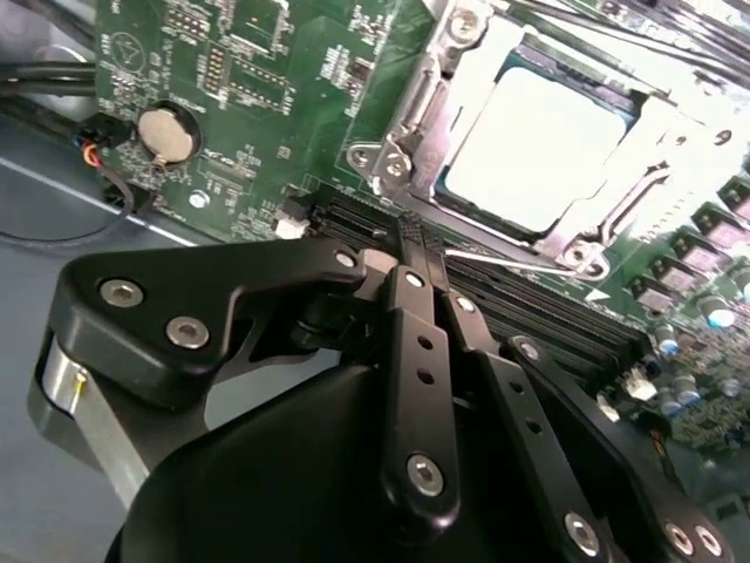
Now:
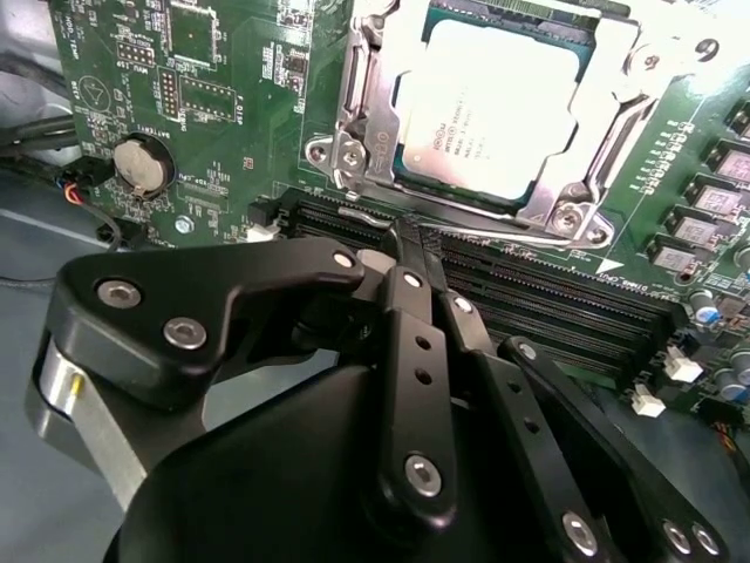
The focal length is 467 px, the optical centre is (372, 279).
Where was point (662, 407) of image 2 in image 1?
[617, 417]
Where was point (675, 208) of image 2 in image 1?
[663, 257]
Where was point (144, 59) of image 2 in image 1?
[195, 30]
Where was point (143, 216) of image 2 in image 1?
[153, 183]
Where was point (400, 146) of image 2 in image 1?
[446, 167]
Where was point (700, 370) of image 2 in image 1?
[654, 391]
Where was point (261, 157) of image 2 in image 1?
[300, 150]
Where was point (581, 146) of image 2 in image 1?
[606, 196]
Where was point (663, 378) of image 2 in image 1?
[623, 394]
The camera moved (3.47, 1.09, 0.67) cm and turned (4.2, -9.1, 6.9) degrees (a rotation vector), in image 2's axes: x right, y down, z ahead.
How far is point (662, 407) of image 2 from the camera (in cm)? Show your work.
Same point in image 1: (617, 417)
Lens distortion: small
With the camera's turn undone = (617, 417) rotated by (-4.2, 9.1, -6.9) degrees = (749, 433)
Parallax in x = 749 − 662 = 87 px
Pixels from centre = 749 − 372 = 377 px
Depth = (focal length × move right − pixels from centre × move ahead) / parallax = (467 × 3.47 − 377 × 0.67) / 87 = (1620.49 − 252.59) / 87 = 1367.9 / 87 = 15.7 cm
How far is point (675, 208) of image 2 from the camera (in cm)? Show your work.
Same point in image 1: (663, 257)
Lens distortion: small
With the camera's turn undone = (663, 257) rotated by (-4.2, 9.1, -6.9) degrees = (773, 247)
Parallax in x = 773 − 675 = 98 px
Pixels from centre = 773 − 372 = 401 px
Depth = (focal length × move right − pixels from centre × move ahead) / parallax = (467 × 3.47 − 401 × 0.67) / 98 = (1620.49 − 268.67) / 98 = 1351.82 / 98 = 13.8 cm
